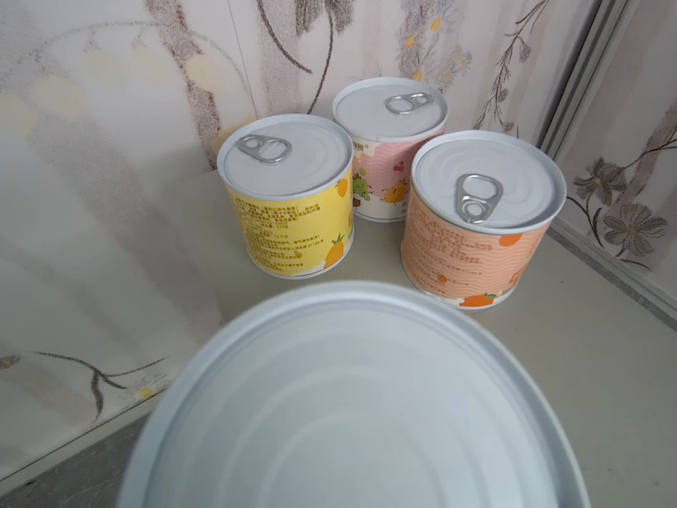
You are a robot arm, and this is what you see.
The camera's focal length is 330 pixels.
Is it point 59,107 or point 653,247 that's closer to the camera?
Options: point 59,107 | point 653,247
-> point 59,107
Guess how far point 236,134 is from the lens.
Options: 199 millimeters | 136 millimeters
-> 199 millimeters
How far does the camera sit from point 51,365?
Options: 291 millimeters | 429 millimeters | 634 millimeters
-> 429 millimeters
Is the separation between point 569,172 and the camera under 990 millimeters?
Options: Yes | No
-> Yes
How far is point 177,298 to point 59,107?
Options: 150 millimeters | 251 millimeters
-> 251 millimeters
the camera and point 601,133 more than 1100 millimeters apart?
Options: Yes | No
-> No
